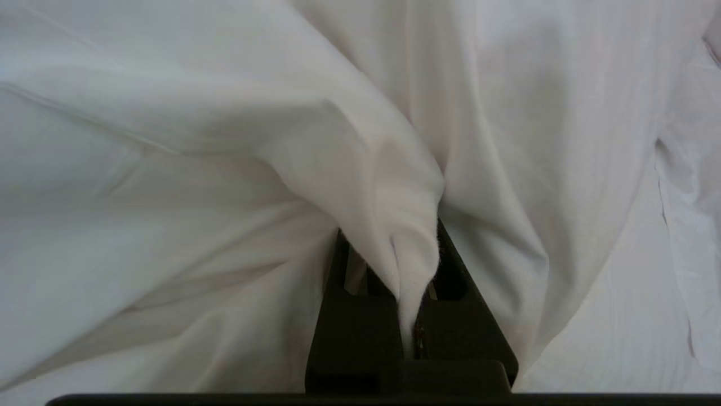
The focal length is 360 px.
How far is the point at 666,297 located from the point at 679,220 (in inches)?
4.61

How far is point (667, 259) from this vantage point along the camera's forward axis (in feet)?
1.184

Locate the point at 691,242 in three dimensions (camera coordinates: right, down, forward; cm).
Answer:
(35.6, 4.0, 38.4)

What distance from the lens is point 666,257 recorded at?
1.184 ft

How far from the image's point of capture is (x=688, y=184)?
1.417 ft

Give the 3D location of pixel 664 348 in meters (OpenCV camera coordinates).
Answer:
(0.263, 0.124, 0.310)

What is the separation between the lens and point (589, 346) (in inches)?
10.79

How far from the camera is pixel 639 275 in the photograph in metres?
0.332

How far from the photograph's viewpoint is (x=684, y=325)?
330mm

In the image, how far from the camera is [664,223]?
1.279 feet

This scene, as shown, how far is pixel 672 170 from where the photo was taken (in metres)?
0.451

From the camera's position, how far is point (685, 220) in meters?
0.402

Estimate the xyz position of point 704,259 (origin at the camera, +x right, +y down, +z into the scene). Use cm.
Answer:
(36.2, 5.7, 37.6)

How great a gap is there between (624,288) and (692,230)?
6.44 inches
